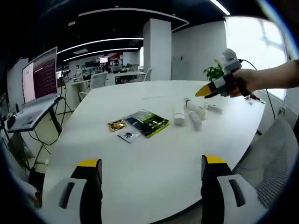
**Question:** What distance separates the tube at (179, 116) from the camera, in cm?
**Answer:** approximately 35.3cm

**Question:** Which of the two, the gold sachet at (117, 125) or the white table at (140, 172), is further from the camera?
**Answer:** the gold sachet

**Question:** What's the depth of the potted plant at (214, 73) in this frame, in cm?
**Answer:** approximately 85.4cm

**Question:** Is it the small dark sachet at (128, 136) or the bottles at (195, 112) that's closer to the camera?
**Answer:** the small dark sachet

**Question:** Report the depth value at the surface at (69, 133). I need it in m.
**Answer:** approximately 0.292m

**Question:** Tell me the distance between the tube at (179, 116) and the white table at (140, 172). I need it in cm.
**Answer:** approximately 23.8cm

